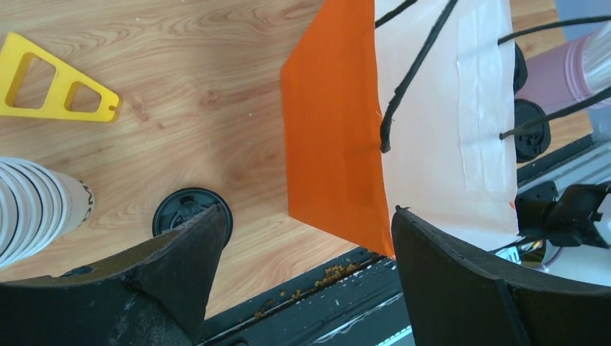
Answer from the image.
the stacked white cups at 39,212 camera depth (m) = 0.233
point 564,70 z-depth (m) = 0.423
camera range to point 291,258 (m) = 0.443
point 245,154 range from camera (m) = 0.430
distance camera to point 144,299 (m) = 0.076
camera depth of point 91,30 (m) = 0.381
